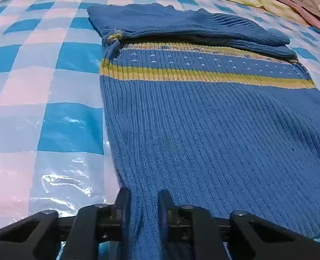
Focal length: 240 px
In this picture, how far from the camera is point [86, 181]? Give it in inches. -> ~6.6 inches.
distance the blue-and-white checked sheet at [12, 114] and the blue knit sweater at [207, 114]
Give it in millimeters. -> ~186 millimeters.
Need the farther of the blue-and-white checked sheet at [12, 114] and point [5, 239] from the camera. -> The blue-and-white checked sheet at [12, 114].
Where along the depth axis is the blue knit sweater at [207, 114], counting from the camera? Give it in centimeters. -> ~23.1 centimeters.
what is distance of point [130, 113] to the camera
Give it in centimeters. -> ~21.7 centimeters.
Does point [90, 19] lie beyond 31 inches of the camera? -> No.
